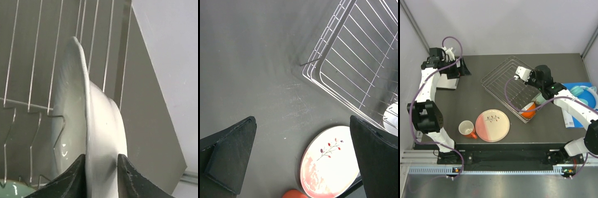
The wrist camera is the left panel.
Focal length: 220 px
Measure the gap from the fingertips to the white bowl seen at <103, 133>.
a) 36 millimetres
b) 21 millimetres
b) 21 millimetres
